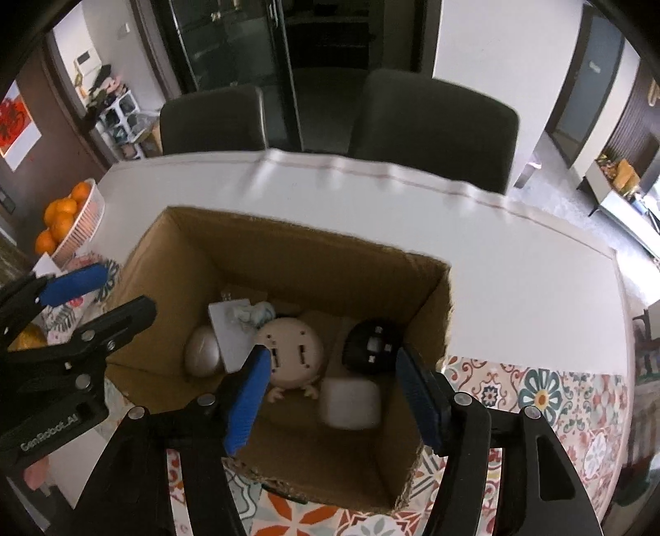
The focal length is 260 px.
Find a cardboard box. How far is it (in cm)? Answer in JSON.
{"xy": [196, 255], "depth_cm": 24.3}
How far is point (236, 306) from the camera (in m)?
0.263
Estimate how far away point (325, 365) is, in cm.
25.9
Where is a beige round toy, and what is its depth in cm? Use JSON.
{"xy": [294, 345], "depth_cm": 24.0}
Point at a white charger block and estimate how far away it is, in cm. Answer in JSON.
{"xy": [349, 403], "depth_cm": 20.5}
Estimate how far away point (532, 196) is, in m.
1.350
